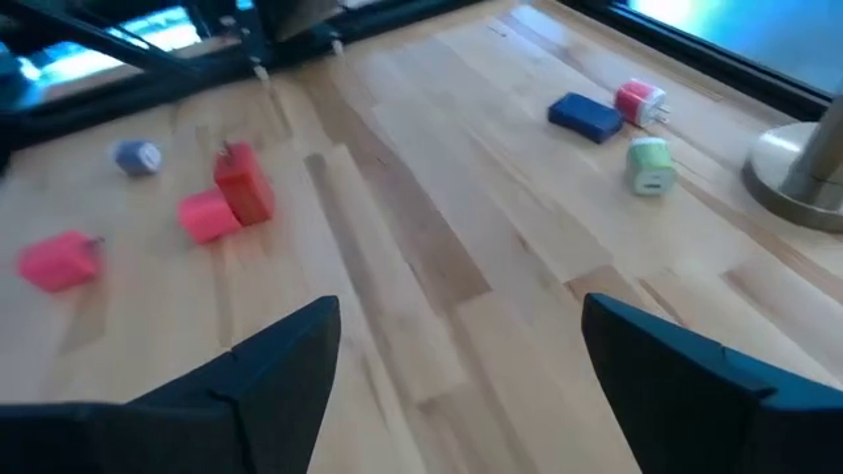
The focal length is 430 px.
If you traced a finger across the picture starting from its right side, would it hit the red block at 59,262 after the blue block at 577,113? Answer in JSON.
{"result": "yes"}
Once the picture is rotated 180 degrees, which would have the larger top-origin y pixel value, the blue block at 577,113 or the red block at 59,262? Answer in JSON.
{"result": "the blue block"}
Is the gripper's left side, from the camera's view, the side facing the red block at 59,262? Answer in JSON.
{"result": "yes"}
Is the blue block at 577,113 more or less of a hazard to an arm working on the right side of the view than to one on the left? Answer in JSON.
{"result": "more"}
If the items were listed from top to bottom as they appear in the image, would the blue block at 577,113 come after the red block at 59,262? Answer in JSON.
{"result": "no"}
